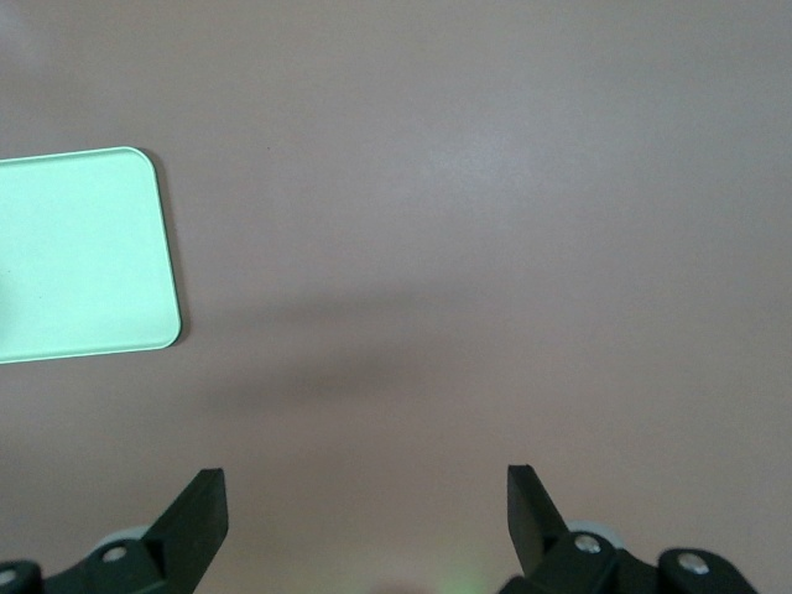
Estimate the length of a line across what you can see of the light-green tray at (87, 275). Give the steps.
Physical span ≈ 26.7 cm
Edges: (72, 154), (91, 353)
Span in the image = √((91 − 72)² + (353 − 154)²) = 200 px
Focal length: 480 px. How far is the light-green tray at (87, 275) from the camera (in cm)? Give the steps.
Depth = focal length × physical span / span in the image = 480 × 26.7 / 200 = 64.1 cm
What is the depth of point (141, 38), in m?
0.592
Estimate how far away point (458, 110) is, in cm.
59.3
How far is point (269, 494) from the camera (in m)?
0.689
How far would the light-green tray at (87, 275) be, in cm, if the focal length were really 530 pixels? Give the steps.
Depth = focal length × physical span / span in the image = 530 × 26.7 / 200 = 70.8 cm
